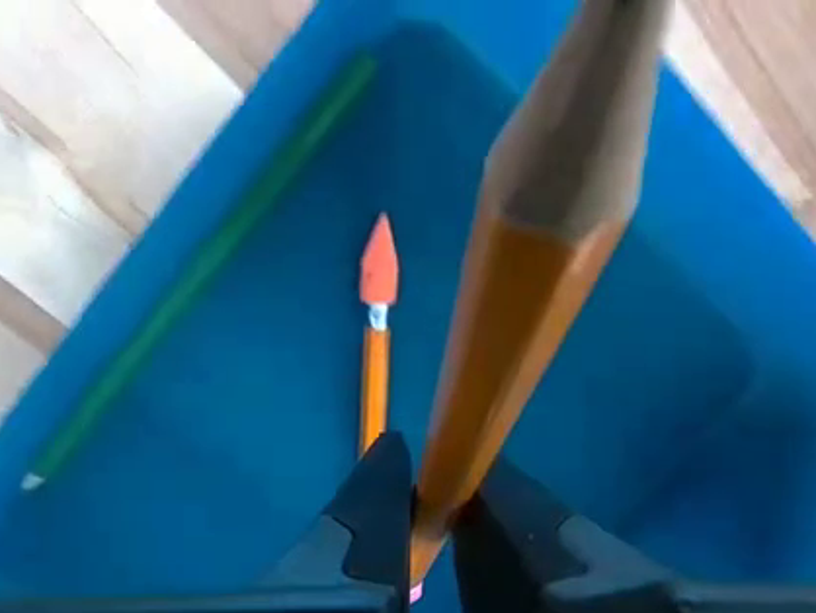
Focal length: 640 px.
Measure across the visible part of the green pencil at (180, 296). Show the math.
Actual span: about 17.1 cm
Opposite edges: (27, 488), (372, 57)
Apparent span = sqrt((372 - 27)^2 + (488 - 57)^2) = 552 px
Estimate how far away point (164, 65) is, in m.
0.165
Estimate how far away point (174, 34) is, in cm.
16.3
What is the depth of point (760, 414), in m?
0.210
